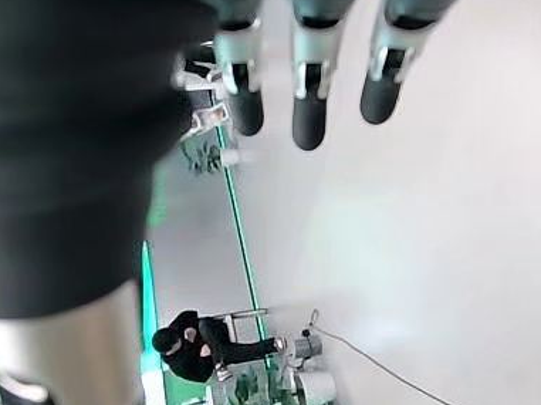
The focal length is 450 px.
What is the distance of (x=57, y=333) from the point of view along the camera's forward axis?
8.6 centimetres

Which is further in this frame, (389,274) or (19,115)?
(389,274)

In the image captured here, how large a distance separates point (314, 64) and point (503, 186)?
1.009m

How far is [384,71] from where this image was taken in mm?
165

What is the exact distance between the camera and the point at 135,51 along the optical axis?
68 mm

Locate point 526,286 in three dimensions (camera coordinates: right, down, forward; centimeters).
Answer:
(55.3, 18.4, 99.7)

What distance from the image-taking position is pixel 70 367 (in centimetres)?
9.2

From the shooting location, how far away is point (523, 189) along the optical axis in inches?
38.84

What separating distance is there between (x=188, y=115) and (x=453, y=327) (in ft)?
4.482

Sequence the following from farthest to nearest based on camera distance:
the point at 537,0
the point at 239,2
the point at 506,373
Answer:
the point at 506,373 → the point at 537,0 → the point at 239,2

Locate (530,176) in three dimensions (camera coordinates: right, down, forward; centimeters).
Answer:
(53.2, -5.0, 96.5)

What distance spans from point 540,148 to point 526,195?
10.2 centimetres

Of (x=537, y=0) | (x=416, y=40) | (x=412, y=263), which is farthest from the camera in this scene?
(x=412, y=263)

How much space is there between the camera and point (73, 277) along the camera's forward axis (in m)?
0.081

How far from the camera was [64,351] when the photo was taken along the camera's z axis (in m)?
0.089

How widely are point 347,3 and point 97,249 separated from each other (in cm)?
10.0

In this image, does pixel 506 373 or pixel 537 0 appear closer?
pixel 537 0

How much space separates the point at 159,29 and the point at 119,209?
0.031 m

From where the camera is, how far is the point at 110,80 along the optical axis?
67 mm

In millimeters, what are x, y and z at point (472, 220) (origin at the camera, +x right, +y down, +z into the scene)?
(505, 49, 1160)

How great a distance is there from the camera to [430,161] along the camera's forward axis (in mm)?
1322

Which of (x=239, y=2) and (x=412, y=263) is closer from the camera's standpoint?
(x=239, y=2)
